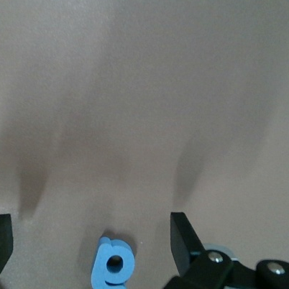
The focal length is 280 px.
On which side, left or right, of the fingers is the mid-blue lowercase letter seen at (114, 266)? From what I can see, right.
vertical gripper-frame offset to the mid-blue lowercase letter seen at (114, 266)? 0.033 m down in the wrist view.
